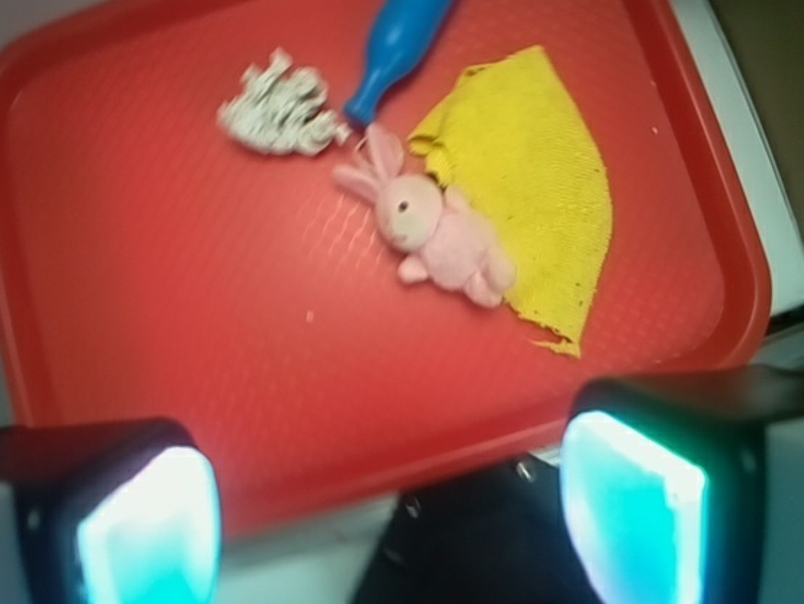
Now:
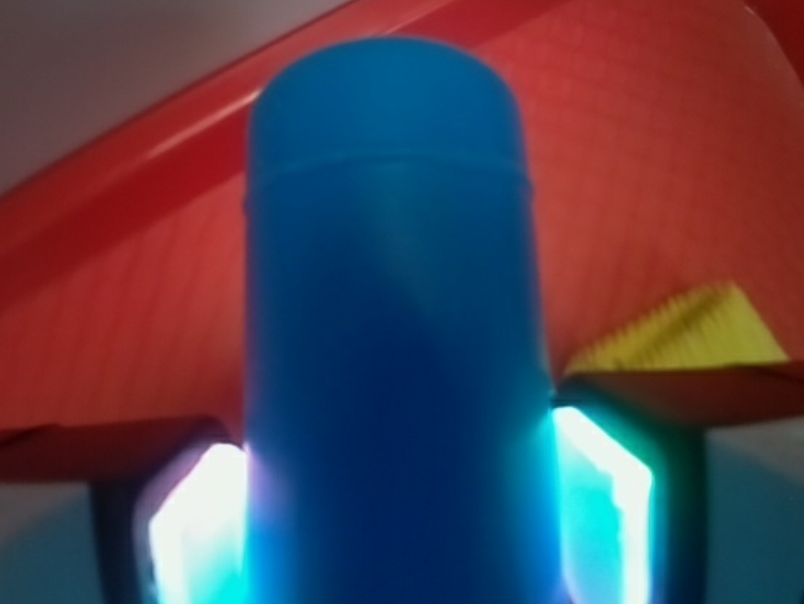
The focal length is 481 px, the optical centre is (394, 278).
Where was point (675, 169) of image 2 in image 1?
[539, 13]
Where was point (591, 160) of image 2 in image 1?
[498, 1]
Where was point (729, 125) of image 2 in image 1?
[572, 1]
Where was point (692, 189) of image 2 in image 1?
[546, 24]
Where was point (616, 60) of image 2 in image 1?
out of view
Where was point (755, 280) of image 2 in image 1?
[572, 72]
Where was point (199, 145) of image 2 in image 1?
out of view
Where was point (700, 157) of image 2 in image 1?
[553, 11]
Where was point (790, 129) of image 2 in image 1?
[607, 9]
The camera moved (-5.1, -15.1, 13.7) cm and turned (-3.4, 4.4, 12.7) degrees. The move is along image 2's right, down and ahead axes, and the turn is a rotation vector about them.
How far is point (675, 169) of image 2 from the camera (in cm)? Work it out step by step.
In image 1: (539, 13)
Lens distortion: too large to triangulate
Depth ~ 12.7 cm
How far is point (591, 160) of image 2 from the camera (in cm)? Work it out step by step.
In image 1: (498, 1)
Lens distortion: small
Corrected for the turn = (498, 1) rotated by (3.4, -4.4, -12.7) degrees = (395, -48)
Disparity in y = -48 - 160 = -208 px
Pixels from centre = -48 - 278 = -326 px
Depth = (focal length * move down - pixels from centre * move ahead) / disparity = (481 * (-15.1) - (-326) * 13.7) / (-208) = (-7263.1 - (-4466.2)) / (-208) = -2796.9 / (-208) = 13.4 cm
